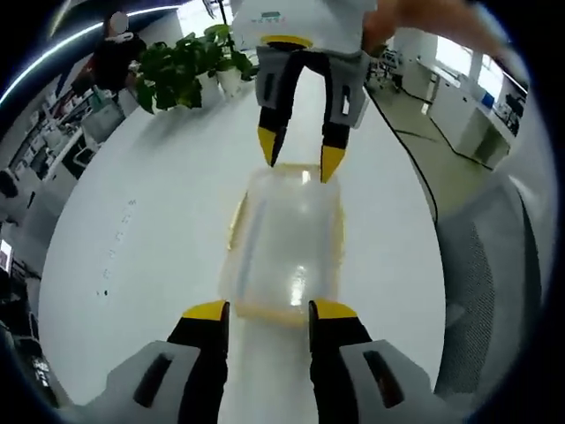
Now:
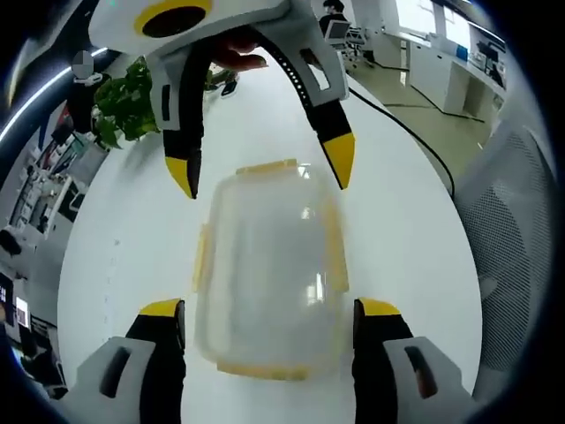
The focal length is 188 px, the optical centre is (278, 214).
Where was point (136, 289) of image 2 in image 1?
[148, 248]
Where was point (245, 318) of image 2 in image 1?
[258, 286]
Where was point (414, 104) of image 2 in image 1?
[428, 137]
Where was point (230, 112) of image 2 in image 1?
hidden
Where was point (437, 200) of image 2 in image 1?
[423, 226]
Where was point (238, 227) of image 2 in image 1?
[263, 211]
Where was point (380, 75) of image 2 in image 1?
[403, 101]
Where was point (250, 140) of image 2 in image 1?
hidden
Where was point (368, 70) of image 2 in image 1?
[393, 93]
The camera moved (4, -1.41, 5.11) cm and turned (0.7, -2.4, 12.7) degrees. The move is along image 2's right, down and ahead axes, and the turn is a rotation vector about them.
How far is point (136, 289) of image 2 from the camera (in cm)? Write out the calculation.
In image 1: (148, 248)
Lens distortion: too large to triangulate
Depth by eye ≈ 23.1 cm
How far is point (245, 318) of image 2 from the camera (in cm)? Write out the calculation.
In image 1: (258, 286)
Lens distortion: too large to triangulate
Depth by eye ≈ 17.9 cm
